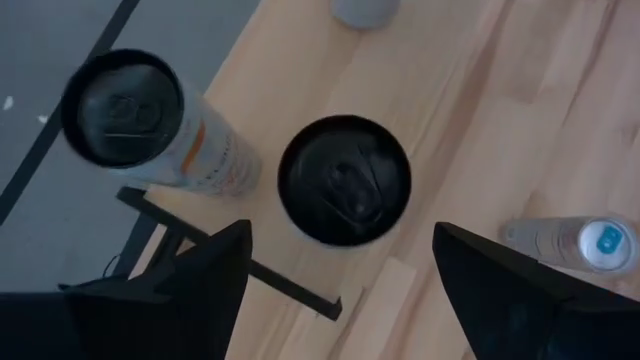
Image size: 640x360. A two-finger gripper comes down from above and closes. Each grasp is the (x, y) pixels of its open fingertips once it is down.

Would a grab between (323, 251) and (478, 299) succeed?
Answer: No

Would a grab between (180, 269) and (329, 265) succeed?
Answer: No

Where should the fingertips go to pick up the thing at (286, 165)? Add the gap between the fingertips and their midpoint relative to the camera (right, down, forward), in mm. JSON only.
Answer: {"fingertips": [[267, 165], [415, 212]], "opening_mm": 77, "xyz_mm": [9, 3, 161]}

